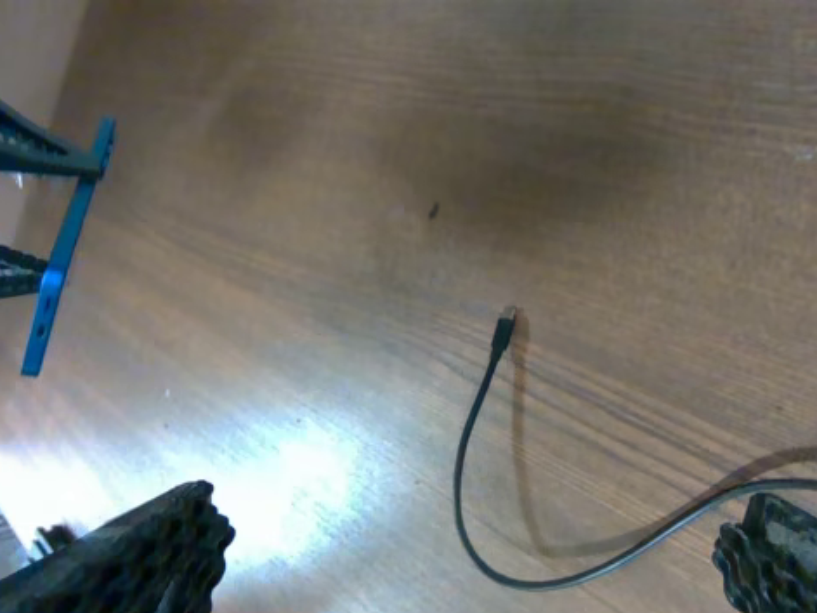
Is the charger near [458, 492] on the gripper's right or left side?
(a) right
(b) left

(b) left

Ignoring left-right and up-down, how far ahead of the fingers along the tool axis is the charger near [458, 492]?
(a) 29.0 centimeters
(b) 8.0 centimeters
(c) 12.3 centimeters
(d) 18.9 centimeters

(d) 18.9 centimeters

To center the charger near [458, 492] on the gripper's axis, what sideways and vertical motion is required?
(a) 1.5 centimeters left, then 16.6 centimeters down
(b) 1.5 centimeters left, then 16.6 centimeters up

(a) 1.5 centimeters left, then 16.6 centimeters down

